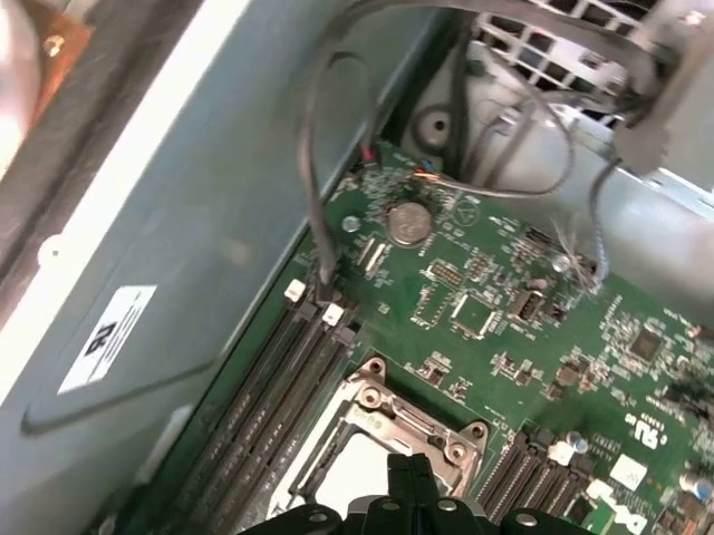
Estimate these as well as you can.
estimated depth of the surface at (x=675, y=449) (mm): 198
depth at the surface at (x=253, y=291) (mm): 203
how much farther the surface at (x=440, y=140) is than the surface at (x=133, y=337) (mm): 108
direct distance the surface at (x=440, y=140)–the surface at (x=253, y=291) (mm): 122
lens-to-surface at (x=517, y=367) distance (mm): 206
